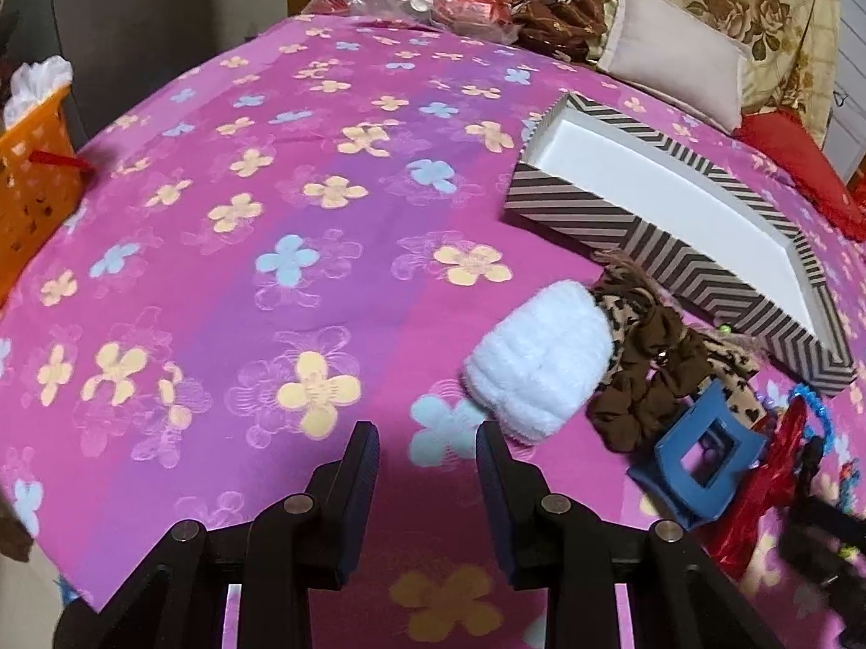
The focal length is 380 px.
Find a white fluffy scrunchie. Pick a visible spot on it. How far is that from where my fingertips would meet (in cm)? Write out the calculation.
Where the fingertips would meet: pixel (428, 434), depth ≈ 13.1 cm
White fluffy scrunchie: pixel (540, 363), depth ≈ 14.4 cm
Ahead = object depth − fingertip depth = 14.4 − 13.1 = 1.3 cm
Right of the fingertips ≈ 4.3 cm
Down from the fingertips ≈ -2.3 cm
Distance = √(ahead² + right² + down²) = √(1.3² + 4.3² + (-2.3)²) = 5.0 cm
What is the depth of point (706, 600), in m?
0.045
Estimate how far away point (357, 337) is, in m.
0.188
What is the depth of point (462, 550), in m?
0.138
